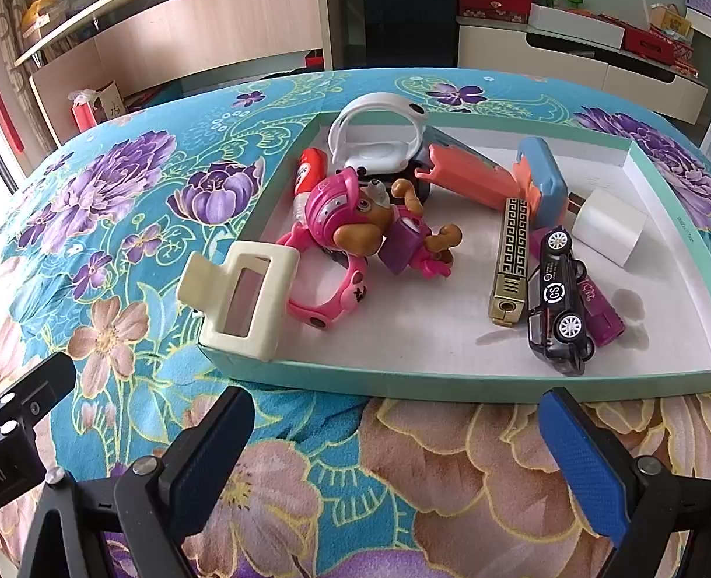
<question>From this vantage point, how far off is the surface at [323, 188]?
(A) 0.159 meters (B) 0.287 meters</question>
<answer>(A) 0.159 meters</answer>
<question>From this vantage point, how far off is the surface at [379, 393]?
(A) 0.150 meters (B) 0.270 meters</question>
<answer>(A) 0.150 meters</answer>
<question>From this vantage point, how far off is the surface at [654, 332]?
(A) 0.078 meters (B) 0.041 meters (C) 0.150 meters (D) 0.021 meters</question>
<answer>(C) 0.150 meters</answer>
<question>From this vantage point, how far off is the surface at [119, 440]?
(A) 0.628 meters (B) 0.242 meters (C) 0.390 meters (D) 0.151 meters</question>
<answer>(D) 0.151 meters</answer>
